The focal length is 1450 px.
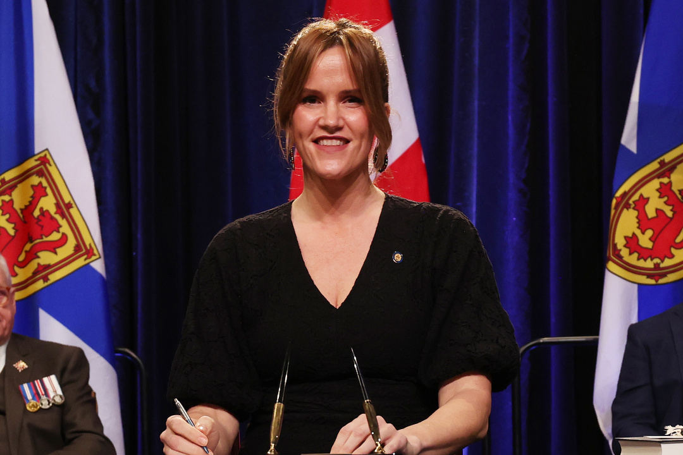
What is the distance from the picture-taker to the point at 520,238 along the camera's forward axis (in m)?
5.62

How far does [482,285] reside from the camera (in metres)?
2.81

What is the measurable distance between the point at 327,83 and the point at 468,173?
291cm

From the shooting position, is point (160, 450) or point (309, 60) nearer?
point (309, 60)

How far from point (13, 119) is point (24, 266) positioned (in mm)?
520

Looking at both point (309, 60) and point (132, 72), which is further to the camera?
point (132, 72)

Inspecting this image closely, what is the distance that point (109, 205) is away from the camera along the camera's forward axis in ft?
19.0

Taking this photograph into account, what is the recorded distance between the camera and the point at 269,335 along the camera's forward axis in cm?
281

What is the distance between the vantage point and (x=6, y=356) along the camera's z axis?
469 centimetres

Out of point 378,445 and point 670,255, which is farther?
point 670,255

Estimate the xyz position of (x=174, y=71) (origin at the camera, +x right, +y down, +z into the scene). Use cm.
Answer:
(-68, -63, 591)

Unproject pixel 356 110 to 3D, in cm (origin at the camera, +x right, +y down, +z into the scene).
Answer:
(3, -23, 288)

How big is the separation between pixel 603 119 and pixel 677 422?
1603 millimetres

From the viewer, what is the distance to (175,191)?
5898 mm

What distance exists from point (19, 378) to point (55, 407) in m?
0.15

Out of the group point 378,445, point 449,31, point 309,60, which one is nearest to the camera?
point 378,445

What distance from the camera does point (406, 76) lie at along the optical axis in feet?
18.9

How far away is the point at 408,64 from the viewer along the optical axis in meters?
5.86

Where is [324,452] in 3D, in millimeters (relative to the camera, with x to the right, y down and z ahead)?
(-31, 404, 2604)

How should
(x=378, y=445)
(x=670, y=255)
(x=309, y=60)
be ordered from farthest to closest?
1. (x=670, y=255)
2. (x=309, y=60)
3. (x=378, y=445)

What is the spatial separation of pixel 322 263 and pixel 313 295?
0.12 metres

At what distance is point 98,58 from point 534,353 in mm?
2119

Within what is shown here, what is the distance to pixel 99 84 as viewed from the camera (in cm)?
587
